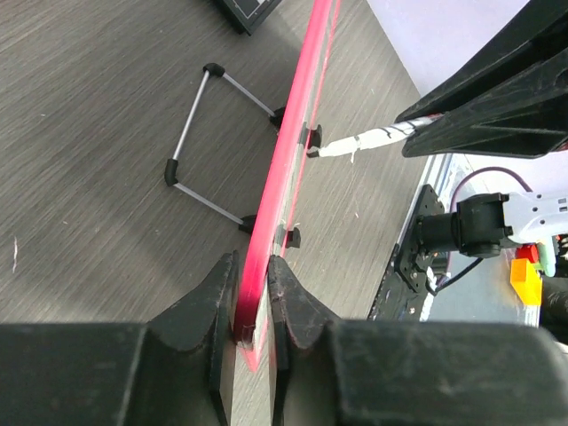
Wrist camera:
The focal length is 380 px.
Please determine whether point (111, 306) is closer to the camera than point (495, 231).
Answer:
Yes
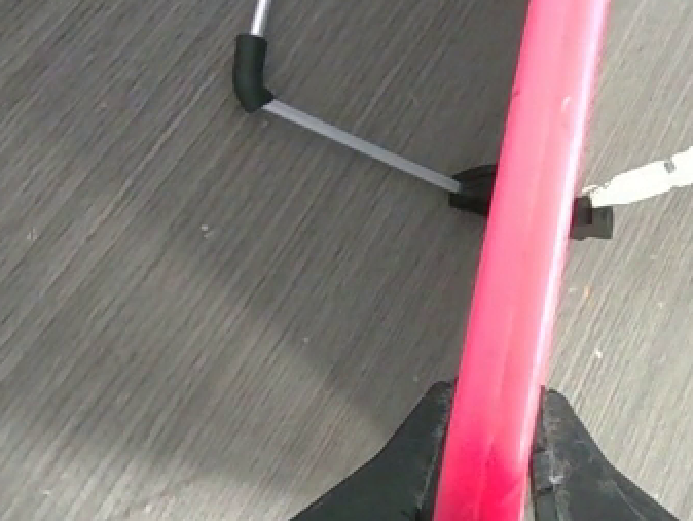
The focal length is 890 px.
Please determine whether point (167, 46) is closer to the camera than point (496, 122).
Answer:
Yes
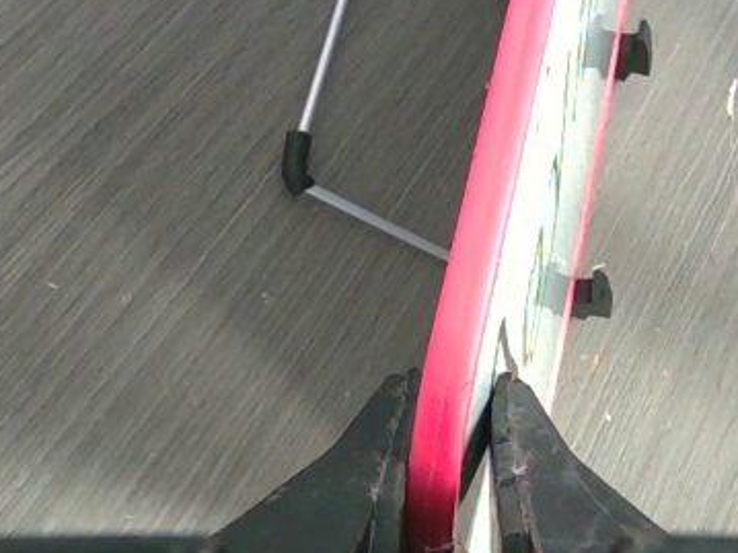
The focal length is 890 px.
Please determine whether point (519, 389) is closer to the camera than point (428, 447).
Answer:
No
